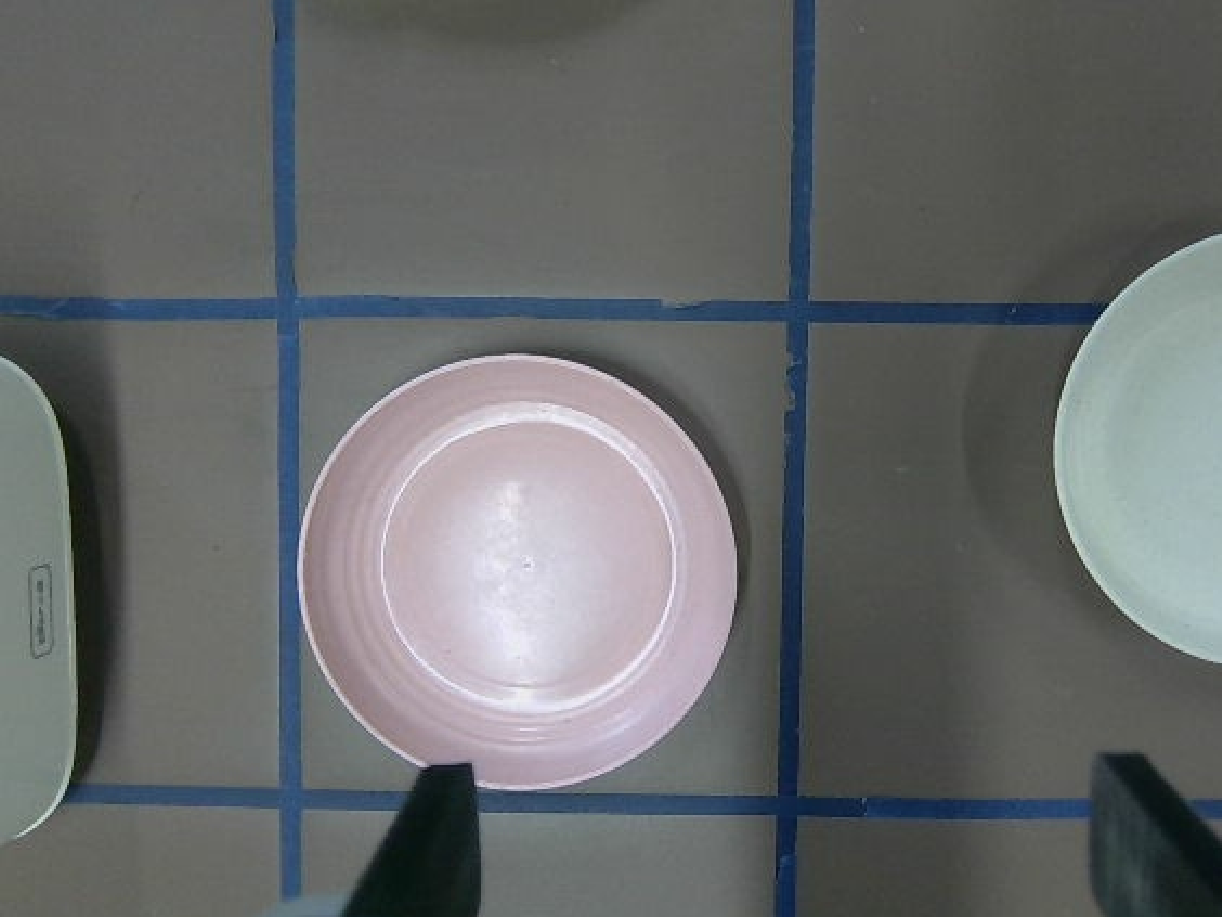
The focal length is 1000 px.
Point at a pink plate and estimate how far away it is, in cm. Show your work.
Location: (518, 571)
Opposite edges: (308, 501), (726, 640)
Apparent size = sqrt((726 - 308)^2 + (640 - 501)^2) = 441 px
Physical size ≈ 20.5 cm
Depth = focal length * physical size / apparent size = 1000 * 20.5 / 441 = 46.5 cm
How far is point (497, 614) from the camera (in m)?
0.487
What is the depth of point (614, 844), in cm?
49.7
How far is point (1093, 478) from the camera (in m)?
0.473
